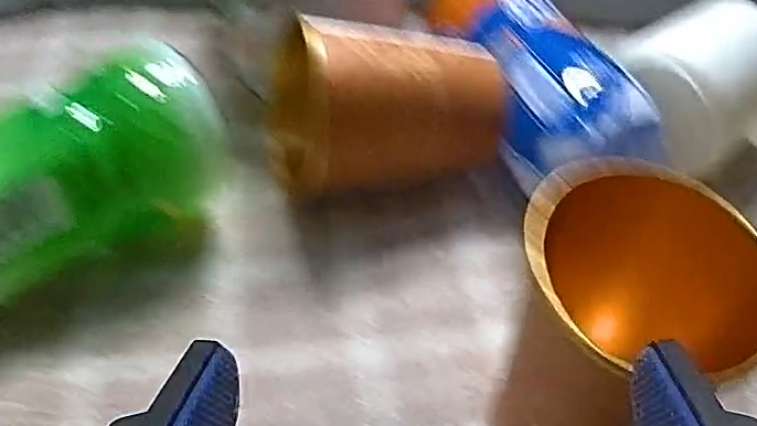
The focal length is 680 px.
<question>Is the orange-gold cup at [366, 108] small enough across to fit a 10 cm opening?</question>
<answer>Yes</answer>
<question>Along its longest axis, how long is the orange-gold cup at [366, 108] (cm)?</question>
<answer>~10.2 cm</answer>
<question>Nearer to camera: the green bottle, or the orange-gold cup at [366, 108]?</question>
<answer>The green bottle</answer>
